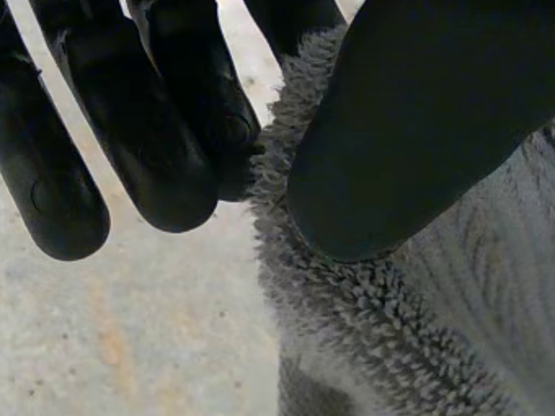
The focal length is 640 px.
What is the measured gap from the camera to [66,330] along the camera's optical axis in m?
0.536

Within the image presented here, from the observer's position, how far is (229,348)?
1.750 feet

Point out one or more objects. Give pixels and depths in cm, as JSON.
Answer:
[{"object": "mottled grey floor", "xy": [54, 411], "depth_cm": 50.6}]

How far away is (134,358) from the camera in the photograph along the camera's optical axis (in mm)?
527

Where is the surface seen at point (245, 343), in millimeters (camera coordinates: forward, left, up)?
(537, 27, -115)

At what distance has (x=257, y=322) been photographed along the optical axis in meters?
0.548

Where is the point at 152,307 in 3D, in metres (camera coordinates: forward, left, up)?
(0.548, 0.108, -0.087)

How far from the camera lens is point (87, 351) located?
52.8 cm

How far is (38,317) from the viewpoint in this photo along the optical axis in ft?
1.775

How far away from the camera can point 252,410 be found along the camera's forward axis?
20.08 inches

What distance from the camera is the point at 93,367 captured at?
0.522 meters
